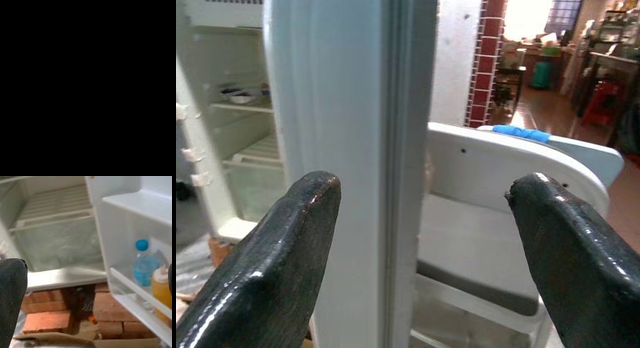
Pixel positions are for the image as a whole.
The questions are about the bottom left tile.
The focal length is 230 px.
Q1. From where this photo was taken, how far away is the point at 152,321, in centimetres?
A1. about 57.7 centimetres

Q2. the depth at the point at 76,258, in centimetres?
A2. about 91.7 centimetres

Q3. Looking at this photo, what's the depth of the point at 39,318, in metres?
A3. about 0.983 metres

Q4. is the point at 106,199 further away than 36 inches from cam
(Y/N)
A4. N

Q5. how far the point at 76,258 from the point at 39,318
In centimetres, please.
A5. about 31.2 centimetres

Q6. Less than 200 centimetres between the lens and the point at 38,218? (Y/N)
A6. Y

